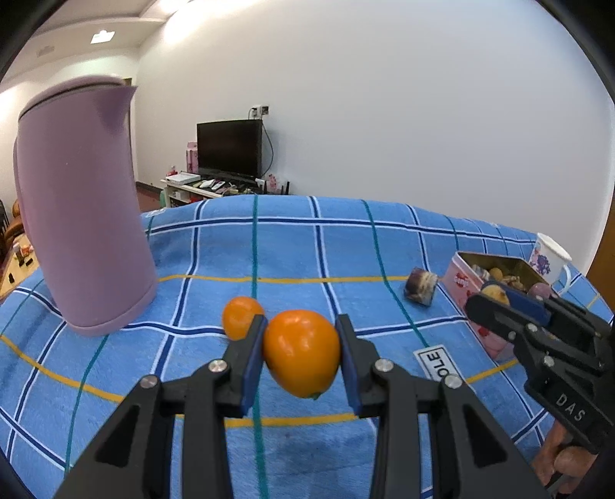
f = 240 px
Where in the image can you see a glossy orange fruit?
(x=300, y=353)
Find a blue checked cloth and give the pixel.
(x=292, y=246)
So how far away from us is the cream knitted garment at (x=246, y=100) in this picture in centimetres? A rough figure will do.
I can't tell, because I don't see any cream knitted garment.
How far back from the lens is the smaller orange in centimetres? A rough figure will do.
17 cm
